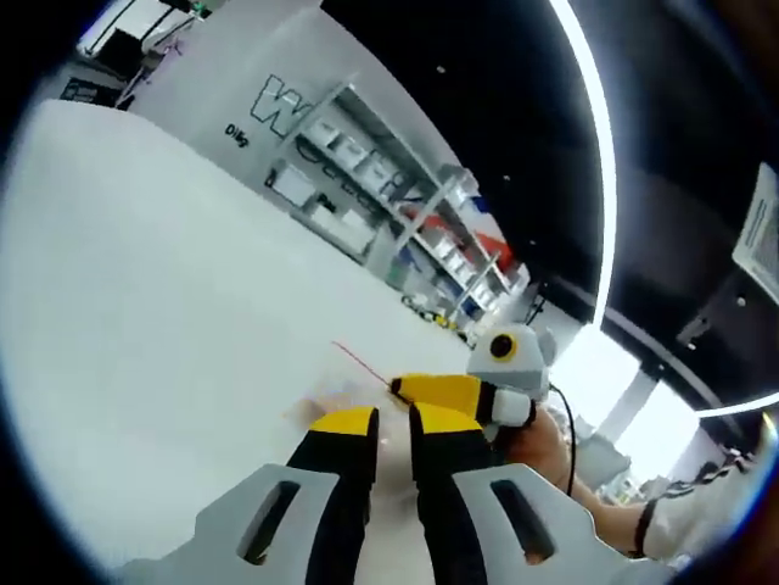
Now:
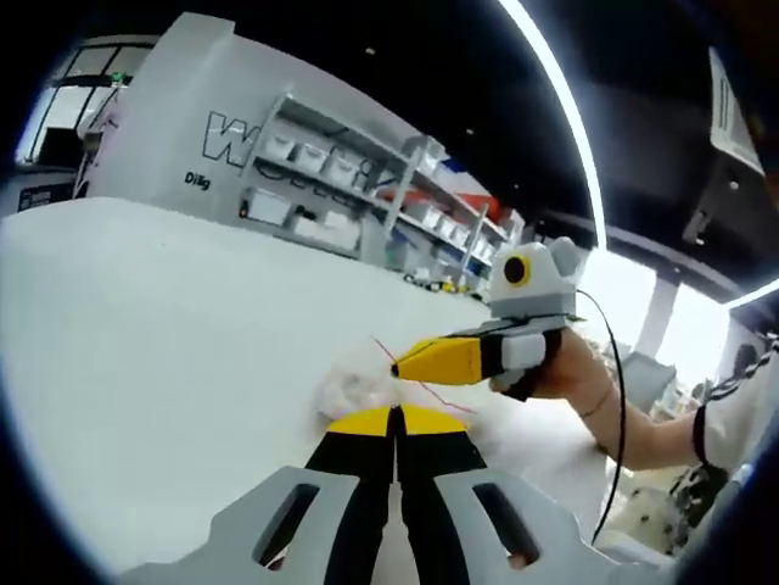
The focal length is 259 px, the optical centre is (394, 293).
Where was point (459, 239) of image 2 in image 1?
[463, 276]
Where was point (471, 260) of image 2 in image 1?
[468, 299]
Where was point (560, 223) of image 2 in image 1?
[563, 290]
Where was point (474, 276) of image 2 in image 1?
[465, 315]
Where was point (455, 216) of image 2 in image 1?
[467, 253]
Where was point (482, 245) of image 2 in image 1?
[483, 288]
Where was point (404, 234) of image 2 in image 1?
[412, 254]
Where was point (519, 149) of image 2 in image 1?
[547, 208]
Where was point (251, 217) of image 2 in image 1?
[275, 189]
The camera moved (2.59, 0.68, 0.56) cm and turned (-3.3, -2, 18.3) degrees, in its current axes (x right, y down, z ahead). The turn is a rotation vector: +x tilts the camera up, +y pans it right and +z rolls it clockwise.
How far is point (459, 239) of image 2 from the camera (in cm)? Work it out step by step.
Match in image 1: (463, 276)
Lens distortion: small
Corrected for the turn = (463, 276) rotated by (3.3, 2, -18.3) degrees = (462, 238)
Disparity in x = 462 - 459 = 3 px, too small to triangulate
Depth ≈ 371.3 cm
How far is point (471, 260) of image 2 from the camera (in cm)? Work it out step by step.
Match in image 1: (468, 299)
Lens distortion: small
Corrected for the turn = (468, 299) rotated by (3.3, 2, -18.3) degrees = (474, 259)
Disparity in x = 474 - 471 = 3 px, too small to triangulate
Depth ≈ 444.4 cm
